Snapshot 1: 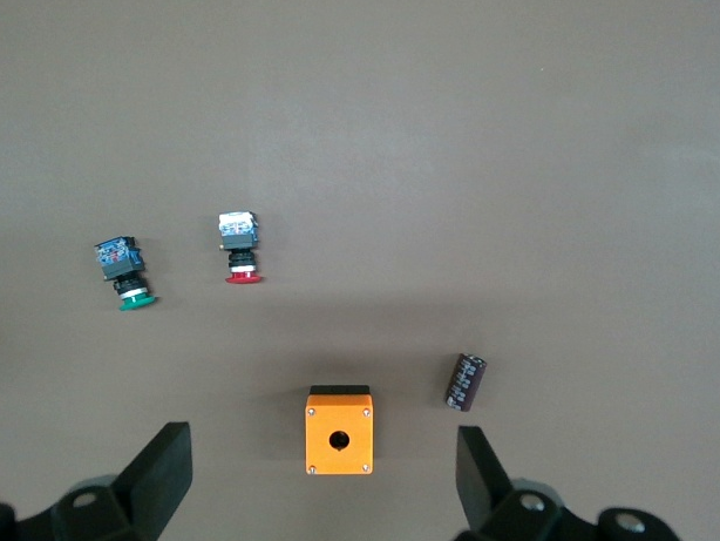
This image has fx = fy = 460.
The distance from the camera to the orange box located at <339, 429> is 48.9 cm.
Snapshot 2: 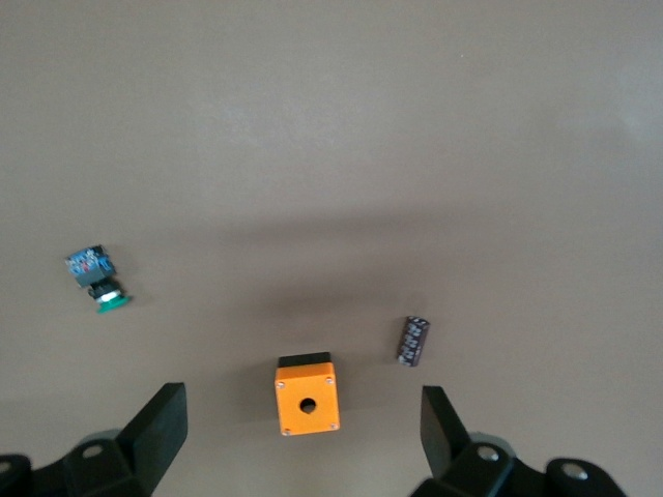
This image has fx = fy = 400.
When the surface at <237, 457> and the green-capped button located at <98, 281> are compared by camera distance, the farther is the surface at <237, 457>.
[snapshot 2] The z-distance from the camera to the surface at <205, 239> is 50.4 cm.
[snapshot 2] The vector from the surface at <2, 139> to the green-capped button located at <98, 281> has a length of 19.4 cm.
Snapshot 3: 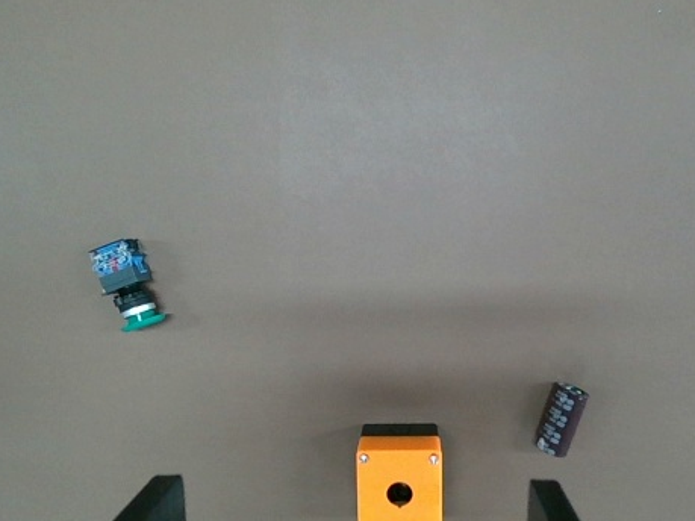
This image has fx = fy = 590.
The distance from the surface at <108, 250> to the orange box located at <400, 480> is 31.9 cm.
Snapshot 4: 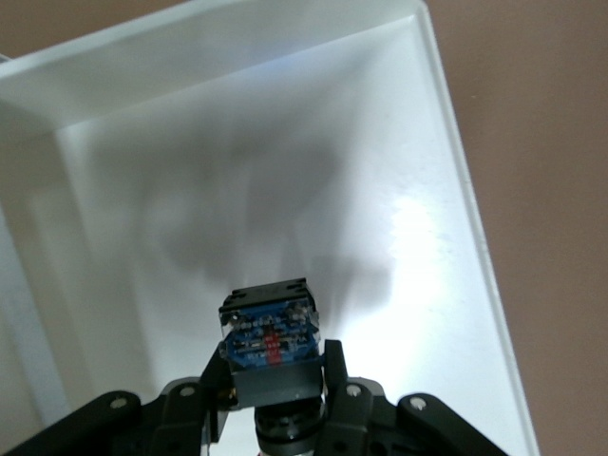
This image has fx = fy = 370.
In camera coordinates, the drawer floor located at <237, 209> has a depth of 19.9 cm.
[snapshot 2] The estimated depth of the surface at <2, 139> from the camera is 45.8 cm.
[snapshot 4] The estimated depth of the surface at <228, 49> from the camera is 16.7 cm.
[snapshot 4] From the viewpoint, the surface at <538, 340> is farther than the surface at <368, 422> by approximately 11.2 cm.
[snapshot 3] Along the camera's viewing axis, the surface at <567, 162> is 50.6 cm out.
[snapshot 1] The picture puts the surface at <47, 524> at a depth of 10.2 cm.
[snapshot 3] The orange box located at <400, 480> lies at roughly 48.9 cm from the camera.
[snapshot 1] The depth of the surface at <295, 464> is 55.4 cm.
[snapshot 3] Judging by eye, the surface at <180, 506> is 15.3 cm from the camera.
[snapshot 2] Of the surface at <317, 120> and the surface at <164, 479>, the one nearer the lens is the surface at <317, 120>.
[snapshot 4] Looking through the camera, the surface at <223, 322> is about 13.4 cm away.
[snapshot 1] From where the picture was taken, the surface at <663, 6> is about 50.6 cm away.
